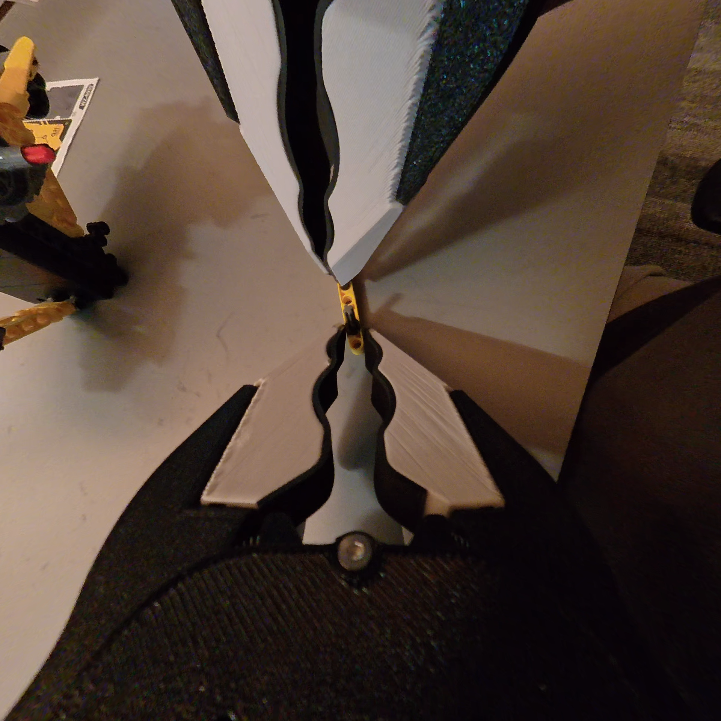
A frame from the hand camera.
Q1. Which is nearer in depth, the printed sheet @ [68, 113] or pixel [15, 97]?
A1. Pixel [15, 97], it seems.

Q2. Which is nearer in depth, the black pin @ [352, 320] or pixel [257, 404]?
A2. Pixel [257, 404], it seems.

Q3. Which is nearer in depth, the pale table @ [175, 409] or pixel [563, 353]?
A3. Pixel [563, 353], it seems.

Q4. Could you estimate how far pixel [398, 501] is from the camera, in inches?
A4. About 2.9 in from the camera.

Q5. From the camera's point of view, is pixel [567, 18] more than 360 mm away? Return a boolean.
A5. False

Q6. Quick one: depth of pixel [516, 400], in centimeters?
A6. 13.7 cm or so.

